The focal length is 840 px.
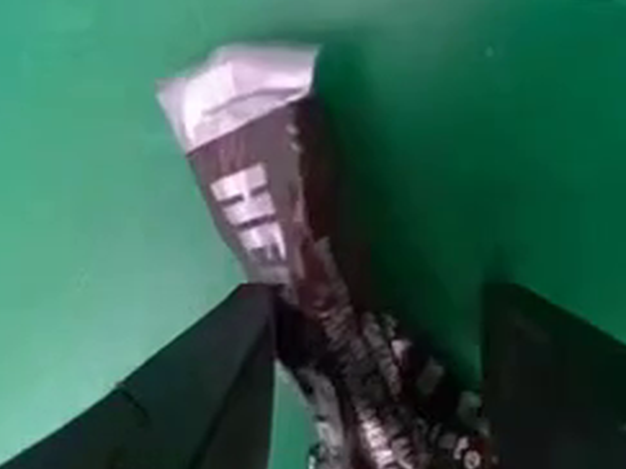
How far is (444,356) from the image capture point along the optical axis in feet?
0.38

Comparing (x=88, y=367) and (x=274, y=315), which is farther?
(x=88, y=367)

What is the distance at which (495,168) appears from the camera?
0.346 ft

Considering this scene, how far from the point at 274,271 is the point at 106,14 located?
0.04m

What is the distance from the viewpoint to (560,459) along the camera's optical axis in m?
0.08

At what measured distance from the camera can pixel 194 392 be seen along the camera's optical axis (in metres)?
0.07

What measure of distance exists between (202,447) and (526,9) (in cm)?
6.4

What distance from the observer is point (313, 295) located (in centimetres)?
10.5

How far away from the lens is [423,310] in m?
0.11

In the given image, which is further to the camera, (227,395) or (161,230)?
(161,230)

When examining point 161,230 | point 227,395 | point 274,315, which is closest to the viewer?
point 227,395

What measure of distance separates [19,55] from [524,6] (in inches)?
2.73

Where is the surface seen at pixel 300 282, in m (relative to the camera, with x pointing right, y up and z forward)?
(-0.002, -0.006, 0.104)

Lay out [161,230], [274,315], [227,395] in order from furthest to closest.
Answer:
[161,230] → [274,315] → [227,395]

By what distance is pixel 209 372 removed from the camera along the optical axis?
3.06 inches

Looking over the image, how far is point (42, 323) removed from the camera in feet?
0.43

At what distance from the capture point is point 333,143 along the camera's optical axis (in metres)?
0.11

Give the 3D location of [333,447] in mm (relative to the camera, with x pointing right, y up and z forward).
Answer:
(2, -27, 109)

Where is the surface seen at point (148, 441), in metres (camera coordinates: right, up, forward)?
(-0.013, -0.016, 0.065)

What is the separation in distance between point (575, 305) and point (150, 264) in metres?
0.06

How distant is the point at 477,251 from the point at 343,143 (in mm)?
22

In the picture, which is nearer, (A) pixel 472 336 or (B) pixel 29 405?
(A) pixel 472 336

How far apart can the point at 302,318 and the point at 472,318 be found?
0.078 ft
